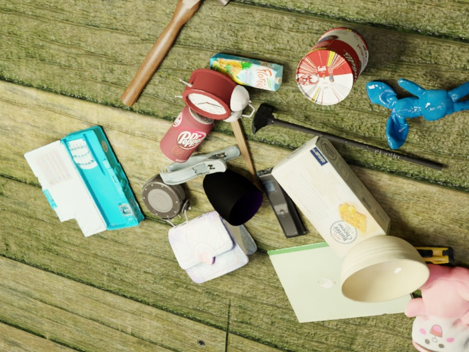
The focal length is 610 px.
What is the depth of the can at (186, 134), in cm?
113.8
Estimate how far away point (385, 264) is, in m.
1.01
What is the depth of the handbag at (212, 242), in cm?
124.4
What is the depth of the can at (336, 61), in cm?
94.6
